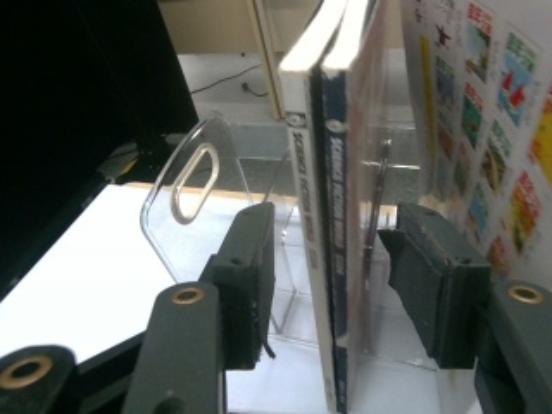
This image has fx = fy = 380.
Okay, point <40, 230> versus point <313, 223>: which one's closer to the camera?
Point <313, 223>

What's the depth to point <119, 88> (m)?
~1.41m

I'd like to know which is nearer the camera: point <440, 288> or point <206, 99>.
Point <440, 288>

